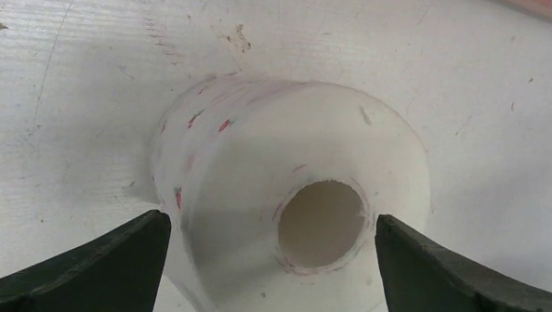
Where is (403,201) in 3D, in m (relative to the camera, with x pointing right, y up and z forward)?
(0.056, -0.020, 0.174)

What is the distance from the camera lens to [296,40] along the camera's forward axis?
26.1 cm

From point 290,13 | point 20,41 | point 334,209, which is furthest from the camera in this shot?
point 290,13

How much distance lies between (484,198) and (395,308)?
0.291m

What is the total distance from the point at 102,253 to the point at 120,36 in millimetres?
157

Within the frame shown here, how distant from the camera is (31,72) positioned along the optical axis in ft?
0.688

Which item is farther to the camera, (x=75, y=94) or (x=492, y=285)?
(x=75, y=94)

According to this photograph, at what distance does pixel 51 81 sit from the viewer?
214 mm

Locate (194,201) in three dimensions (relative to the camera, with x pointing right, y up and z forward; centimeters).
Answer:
(-2.8, -1.6, 13.9)

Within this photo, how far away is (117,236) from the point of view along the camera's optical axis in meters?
0.113

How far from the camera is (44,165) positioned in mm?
221

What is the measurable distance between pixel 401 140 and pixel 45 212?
196mm

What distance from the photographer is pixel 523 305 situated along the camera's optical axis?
2.54 inches

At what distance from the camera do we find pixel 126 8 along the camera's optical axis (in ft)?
0.722

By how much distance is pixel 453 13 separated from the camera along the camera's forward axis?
0.303 meters

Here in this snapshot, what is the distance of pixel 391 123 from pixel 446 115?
18.7 cm

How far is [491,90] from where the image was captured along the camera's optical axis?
0.336 m

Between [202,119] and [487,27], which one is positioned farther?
[487,27]

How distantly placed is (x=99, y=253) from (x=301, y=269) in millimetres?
86

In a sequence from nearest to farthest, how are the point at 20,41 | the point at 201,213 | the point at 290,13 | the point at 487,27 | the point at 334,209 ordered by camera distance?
1. the point at 201,213
2. the point at 334,209
3. the point at 20,41
4. the point at 290,13
5. the point at 487,27

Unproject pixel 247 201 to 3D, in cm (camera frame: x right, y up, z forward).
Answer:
(-1.0, -1.7, 14.5)

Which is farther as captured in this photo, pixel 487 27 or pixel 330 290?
pixel 487 27

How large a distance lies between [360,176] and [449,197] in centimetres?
22.0
